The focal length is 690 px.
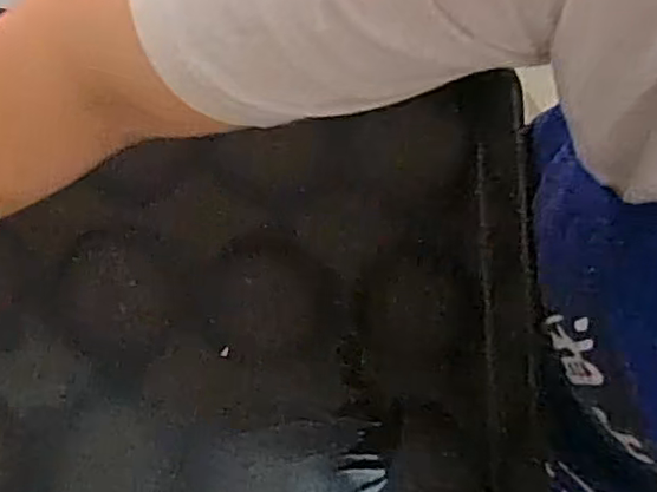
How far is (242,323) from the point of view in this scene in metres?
0.529

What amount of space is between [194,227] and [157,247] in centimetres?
3.2

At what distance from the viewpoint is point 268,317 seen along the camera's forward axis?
0.536 metres

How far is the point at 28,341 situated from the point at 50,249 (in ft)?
0.233

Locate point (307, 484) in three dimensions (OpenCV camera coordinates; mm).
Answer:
(-20, 177, 529)

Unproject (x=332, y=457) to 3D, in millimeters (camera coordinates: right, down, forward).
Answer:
(-2, 158, 538)

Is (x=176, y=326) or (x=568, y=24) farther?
(x=176, y=326)

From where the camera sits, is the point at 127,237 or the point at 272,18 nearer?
the point at 272,18

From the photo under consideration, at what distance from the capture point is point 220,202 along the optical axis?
52.6 centimetres

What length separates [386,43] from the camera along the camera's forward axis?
23.2 cm

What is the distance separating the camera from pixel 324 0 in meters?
0.226

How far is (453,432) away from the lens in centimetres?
56.0

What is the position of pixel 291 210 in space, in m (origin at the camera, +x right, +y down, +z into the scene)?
(-0.033, -0.027, 0.542)

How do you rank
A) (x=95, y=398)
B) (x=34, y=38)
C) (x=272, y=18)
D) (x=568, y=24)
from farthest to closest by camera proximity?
(x=95, y=398)
(x=34, y=38)
(x=272, y=18)
(x=568, y=24)

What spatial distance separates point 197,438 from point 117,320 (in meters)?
0.107

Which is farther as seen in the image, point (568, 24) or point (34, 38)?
point (34, 38)

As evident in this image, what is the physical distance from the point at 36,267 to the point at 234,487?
0.722 feet

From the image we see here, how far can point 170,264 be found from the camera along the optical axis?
51.5 cm

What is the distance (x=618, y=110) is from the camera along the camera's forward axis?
23.3cm

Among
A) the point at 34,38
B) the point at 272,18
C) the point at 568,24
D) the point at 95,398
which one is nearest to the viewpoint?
the point at 568,24

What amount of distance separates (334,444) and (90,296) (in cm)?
21.4

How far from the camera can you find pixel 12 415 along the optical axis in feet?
1.545

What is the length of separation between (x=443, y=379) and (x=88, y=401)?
0.269m
